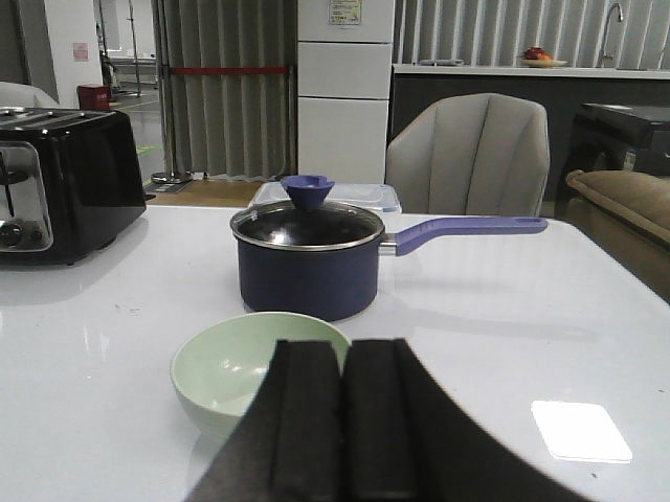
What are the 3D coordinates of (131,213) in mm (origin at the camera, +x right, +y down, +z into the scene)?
(-313, -39, 809)

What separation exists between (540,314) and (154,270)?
476 mm

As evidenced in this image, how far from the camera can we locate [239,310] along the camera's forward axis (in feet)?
1.895

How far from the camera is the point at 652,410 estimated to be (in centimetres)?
42.9

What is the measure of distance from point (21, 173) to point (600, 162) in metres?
1.975

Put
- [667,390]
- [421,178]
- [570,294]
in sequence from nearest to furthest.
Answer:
[667,390], [570,294], [421,178]

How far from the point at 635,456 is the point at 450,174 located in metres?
1.283

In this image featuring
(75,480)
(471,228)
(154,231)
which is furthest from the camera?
(154,231)

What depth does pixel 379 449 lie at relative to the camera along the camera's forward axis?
0.082 meters

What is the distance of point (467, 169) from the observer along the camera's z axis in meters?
1.588

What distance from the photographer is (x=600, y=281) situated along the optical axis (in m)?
0.674

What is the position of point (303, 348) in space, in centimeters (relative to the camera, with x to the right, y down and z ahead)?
(-0.6, 2.3, 10.7)

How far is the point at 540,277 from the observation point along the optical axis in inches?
26.78

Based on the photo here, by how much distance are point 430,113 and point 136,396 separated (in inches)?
53.21

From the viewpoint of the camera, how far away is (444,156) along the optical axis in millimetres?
1597

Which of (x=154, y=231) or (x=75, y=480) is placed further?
(x=154, y=231)

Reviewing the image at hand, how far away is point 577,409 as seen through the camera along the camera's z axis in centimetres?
42.8

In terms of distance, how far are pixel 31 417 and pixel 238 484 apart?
0.414m

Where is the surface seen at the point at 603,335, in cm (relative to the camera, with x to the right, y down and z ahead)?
(28.5, 10.1, 54.5)

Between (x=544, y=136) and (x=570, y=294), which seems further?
(x=544, y=136)

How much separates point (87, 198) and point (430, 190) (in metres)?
1.148

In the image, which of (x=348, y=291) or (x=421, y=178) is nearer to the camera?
(x=348, y=291)

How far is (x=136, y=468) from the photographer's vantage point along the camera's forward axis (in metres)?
0.358
